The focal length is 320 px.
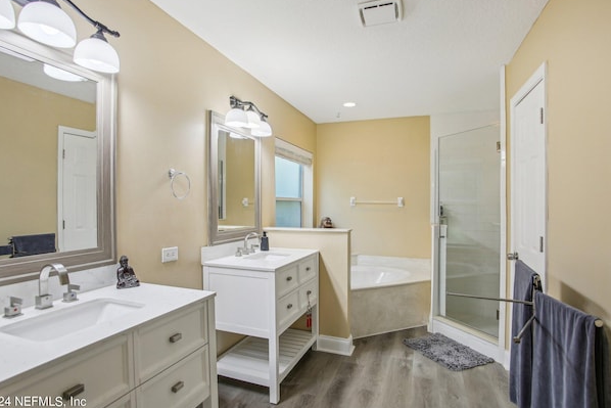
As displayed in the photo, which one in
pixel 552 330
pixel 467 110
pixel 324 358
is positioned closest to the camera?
pixel 552 330

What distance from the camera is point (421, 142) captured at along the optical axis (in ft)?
13.7

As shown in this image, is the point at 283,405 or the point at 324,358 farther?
the point at 324,358

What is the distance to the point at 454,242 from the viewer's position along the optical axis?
3458 millimetres

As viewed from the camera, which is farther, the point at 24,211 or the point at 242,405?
the point at 242,405

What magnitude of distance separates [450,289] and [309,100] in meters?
2.55

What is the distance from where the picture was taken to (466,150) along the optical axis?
338cm

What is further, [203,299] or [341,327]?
[341,327]

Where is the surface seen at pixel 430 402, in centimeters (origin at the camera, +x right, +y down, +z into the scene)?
(82, 131, 214)

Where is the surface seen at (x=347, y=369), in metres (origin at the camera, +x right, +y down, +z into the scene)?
(0.33, 1.31, 2.56)

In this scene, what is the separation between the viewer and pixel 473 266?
10.9 feet

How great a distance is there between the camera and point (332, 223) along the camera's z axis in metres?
4.56

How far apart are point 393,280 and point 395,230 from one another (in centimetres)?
72

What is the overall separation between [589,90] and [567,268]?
0.81 m

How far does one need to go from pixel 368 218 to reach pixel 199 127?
279 centimetres

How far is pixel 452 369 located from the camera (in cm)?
256

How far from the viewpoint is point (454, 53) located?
243 cm

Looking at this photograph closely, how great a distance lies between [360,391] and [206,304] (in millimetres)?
1433

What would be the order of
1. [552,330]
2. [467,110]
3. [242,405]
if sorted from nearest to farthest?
[552,330], [242,405], [467,110]

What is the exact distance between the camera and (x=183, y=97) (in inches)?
81.8

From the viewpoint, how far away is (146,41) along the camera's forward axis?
5.90ft

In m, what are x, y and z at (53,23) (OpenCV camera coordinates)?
(-0.93, -0.67, 1.17)

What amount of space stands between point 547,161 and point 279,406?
7.08ft
